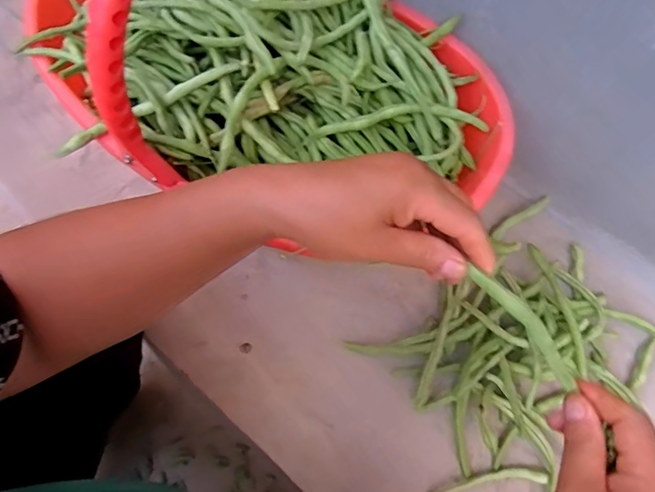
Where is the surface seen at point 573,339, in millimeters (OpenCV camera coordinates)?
(259, 98, 514)

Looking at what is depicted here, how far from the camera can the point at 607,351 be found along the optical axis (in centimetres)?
54.3

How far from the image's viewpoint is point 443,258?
0.917ft

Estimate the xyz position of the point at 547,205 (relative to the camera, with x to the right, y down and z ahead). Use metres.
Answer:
(0.268, -0.049, 0.595)

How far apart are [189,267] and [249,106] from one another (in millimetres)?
202

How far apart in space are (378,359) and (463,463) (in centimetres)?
13.1

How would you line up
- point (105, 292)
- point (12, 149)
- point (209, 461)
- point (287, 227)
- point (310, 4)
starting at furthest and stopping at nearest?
point (209, 461)
point (12, 149)
point (310, 4)
point (105, 292)
point (287, 227)

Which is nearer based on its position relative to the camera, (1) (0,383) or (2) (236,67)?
(1) (0,383)

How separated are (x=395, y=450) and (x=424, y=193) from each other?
0.34 meters

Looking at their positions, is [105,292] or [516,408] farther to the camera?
[516,408]

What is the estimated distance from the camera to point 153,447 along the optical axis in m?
0.75

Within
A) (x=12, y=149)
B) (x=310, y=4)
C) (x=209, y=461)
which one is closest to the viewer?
(x=310, y=4)

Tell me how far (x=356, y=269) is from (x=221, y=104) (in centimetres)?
23.4

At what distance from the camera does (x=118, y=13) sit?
0.32m

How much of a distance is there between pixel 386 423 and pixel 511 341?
0.15m

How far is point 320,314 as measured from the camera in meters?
0.55

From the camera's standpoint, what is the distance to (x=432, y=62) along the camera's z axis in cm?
49.3

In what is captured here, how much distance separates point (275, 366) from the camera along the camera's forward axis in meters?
0.53

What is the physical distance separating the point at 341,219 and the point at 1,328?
0.20 metres

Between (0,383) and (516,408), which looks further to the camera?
(516,408)

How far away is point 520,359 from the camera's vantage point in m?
0.51

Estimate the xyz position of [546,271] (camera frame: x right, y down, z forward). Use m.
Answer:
(0.244, 0.028, 0.543)

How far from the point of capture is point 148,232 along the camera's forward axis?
0.939 feet
